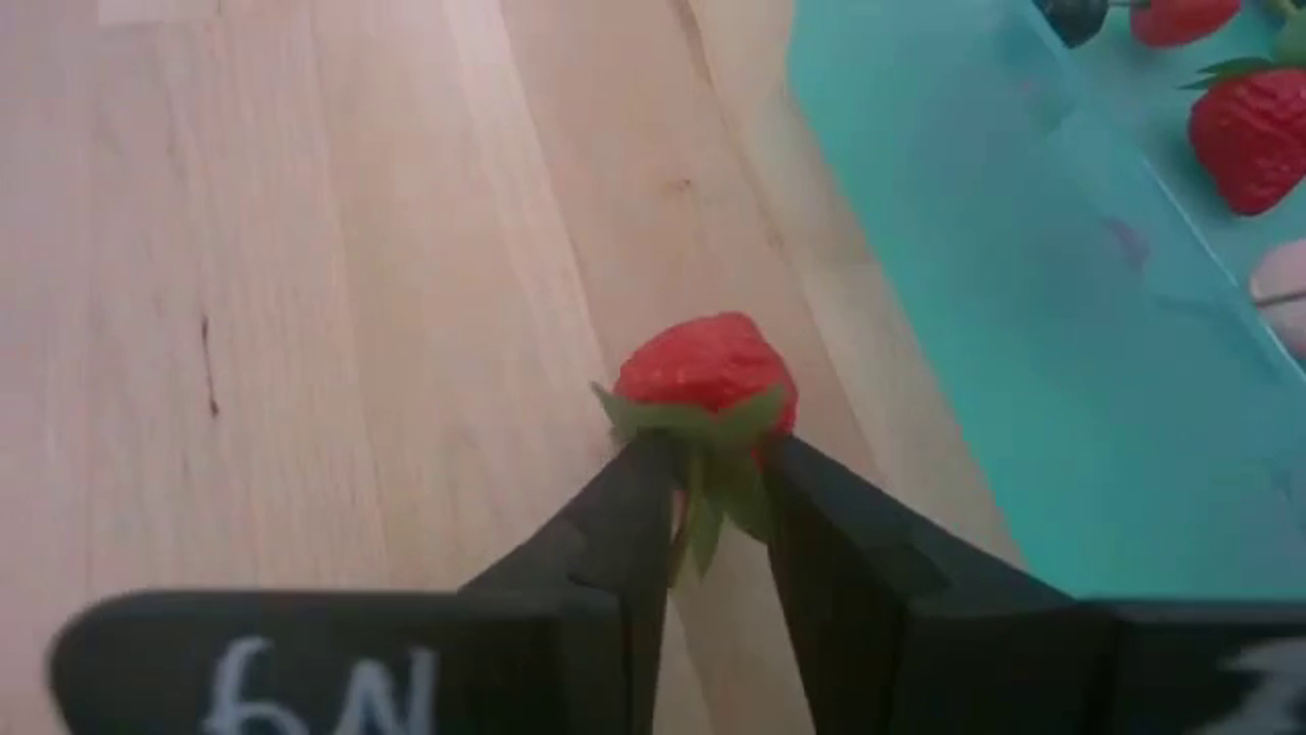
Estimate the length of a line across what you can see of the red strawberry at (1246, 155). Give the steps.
True size ≈ 3.4 cm
Endpoints: (1246, 76), (1246, 215)
Size in pixels = 215 − 76 = 139 px
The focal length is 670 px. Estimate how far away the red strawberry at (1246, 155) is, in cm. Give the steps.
Distance from the camera = focal length × true size ÷ size in pixels = 670 × 3.4 ÷ 139 = 16.4 cm
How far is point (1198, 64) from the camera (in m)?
0.195
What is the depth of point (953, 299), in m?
0.128
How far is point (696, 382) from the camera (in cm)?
10.8
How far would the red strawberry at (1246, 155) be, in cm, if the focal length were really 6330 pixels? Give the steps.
Distance from the camera = focal length × true size ÷ size in pixels = 6330 × 3.4 ÷ 139 = 154.8 cm
